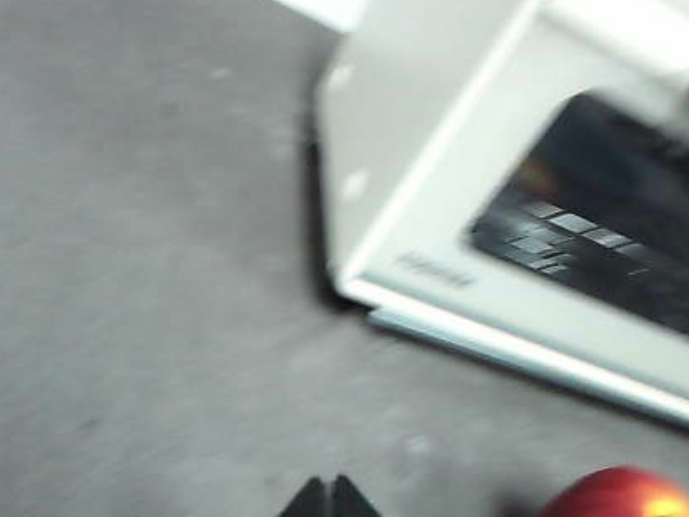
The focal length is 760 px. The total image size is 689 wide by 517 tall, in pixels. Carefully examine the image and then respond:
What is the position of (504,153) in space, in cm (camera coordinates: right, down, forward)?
(6.8, -4.4, 32.8)

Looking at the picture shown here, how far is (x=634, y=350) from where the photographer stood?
1.358 ft

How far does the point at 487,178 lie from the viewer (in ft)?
1.100

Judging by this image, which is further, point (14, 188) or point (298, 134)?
point (298, 134)

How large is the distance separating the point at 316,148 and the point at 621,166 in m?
0.249

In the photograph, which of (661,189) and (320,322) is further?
(320,322)

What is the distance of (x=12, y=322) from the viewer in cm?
29.3

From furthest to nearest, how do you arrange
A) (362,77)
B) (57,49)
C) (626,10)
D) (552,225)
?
(57,49) → (362,77) → (552,225) → (626,10)

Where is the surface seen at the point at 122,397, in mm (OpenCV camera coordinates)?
(-86, 54, 292)

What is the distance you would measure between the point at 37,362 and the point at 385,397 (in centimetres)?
16.3

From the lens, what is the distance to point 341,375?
14.41 inches

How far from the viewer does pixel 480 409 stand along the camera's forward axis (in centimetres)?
40.0

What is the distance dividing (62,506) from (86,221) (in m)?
0.154

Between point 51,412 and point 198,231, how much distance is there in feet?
0.485

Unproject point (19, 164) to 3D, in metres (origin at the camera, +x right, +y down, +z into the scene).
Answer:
(-0.156, -0.045, 0.368)

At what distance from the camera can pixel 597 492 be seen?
0.302 meters

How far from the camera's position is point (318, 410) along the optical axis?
339mm

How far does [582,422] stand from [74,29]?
1.307 feet

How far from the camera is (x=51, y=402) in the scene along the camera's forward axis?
27.4 centimetres

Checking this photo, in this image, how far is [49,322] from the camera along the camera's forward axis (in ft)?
0.993

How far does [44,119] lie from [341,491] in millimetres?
352

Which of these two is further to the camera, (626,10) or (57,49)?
(57,49)

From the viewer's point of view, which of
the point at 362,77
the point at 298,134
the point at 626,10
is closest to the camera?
the point at 626,10
